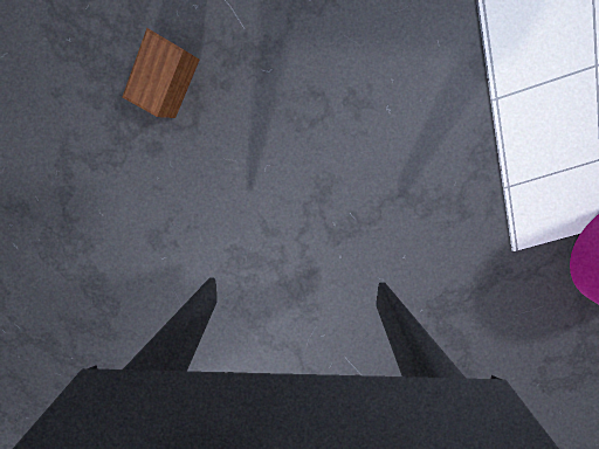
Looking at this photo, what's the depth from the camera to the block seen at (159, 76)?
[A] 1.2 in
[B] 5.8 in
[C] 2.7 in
B
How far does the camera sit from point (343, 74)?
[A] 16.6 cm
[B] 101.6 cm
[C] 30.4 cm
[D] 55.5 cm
A
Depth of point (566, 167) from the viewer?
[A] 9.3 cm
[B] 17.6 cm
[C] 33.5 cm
B
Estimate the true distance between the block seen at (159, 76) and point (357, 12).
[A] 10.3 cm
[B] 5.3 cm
A
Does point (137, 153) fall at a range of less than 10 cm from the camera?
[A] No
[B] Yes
A
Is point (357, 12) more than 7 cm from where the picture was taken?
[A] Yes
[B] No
A
